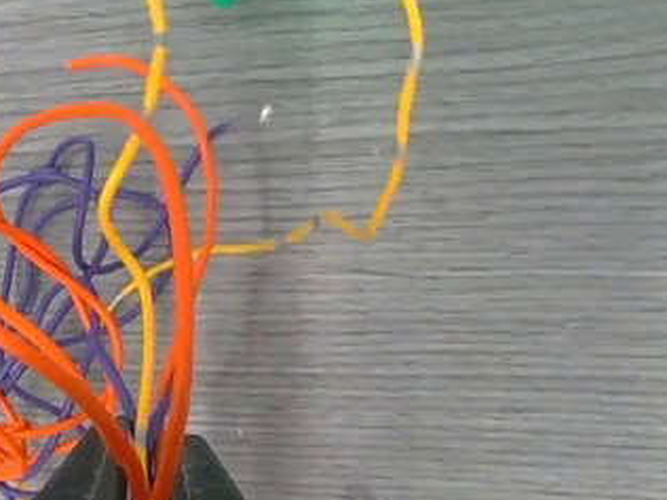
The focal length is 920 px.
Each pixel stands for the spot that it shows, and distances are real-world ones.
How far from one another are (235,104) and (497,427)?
9.4cm

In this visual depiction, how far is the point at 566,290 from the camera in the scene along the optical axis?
20.7 centimetres

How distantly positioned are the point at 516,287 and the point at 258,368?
0.059 metres

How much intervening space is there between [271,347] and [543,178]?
0.069 m

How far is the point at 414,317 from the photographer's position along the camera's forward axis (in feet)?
0.685

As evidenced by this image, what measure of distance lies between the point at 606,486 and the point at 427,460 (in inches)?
1.46

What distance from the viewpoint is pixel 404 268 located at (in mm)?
210

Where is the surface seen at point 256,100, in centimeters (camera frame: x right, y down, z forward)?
(-1.9, -3.4, 21.6)

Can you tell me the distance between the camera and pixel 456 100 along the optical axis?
0.698 feet

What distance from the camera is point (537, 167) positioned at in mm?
210

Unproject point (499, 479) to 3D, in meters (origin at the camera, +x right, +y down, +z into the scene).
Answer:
(0.035, 0.050, 0.204)

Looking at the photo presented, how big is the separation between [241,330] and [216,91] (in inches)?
2.20

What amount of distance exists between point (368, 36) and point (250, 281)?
0.199 feet

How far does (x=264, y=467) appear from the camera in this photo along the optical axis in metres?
0.208

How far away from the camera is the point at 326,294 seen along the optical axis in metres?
0.211

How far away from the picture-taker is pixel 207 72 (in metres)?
0.217

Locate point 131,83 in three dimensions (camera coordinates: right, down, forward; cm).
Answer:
(-4.9, -4.0, 21.9)

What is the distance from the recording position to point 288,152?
0.214 meters
